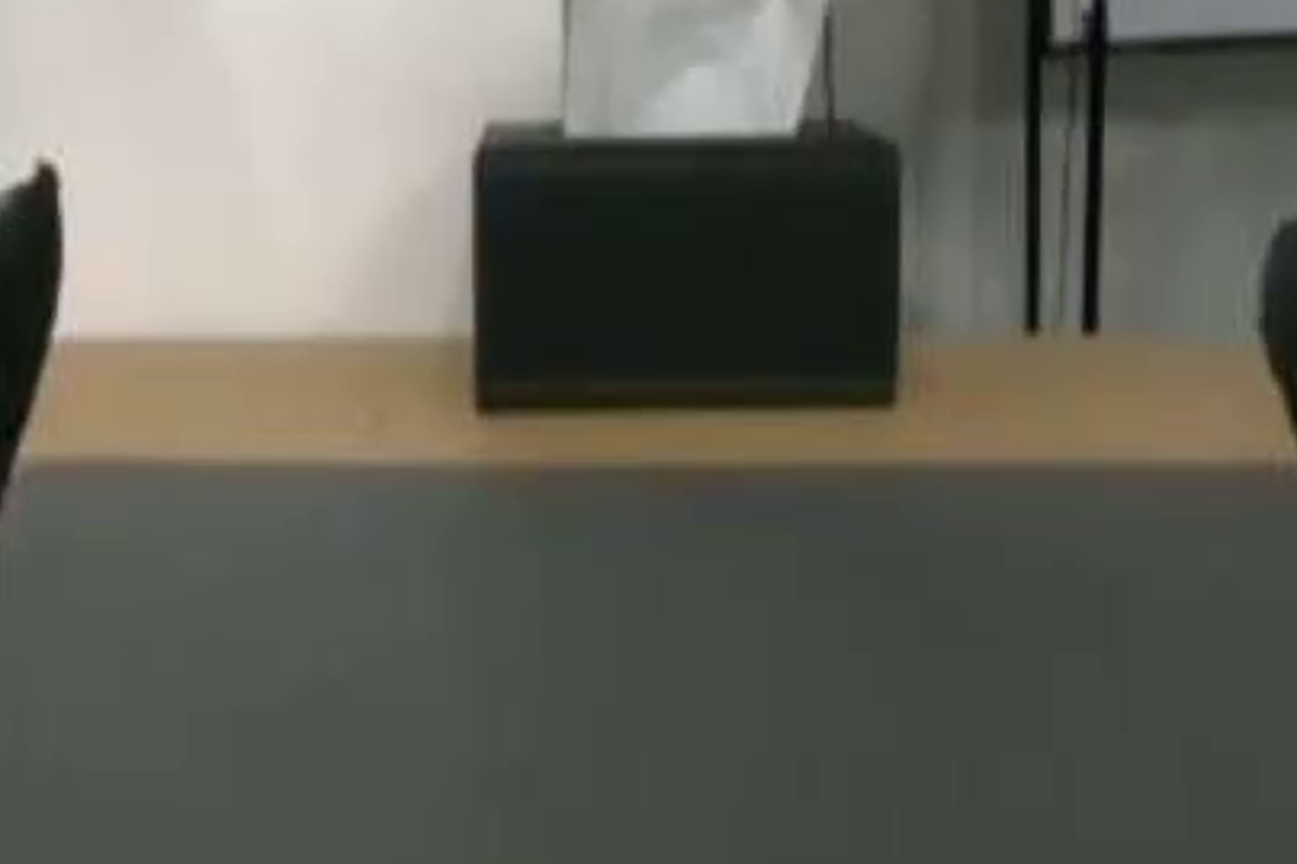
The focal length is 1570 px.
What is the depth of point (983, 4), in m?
2.993
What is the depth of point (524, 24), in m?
0.861
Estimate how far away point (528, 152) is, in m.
0.720
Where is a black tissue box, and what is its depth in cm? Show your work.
Pixel: (653, 271)
Edges: (476, 268), (900, 268)
Size in pixels = 900 - 476 = 424 px
Physical size ≈ 19.5 cm
Depth = focal length · physical size / size in pixels = 1570 · 19.5 / 424 = 72.2 cm
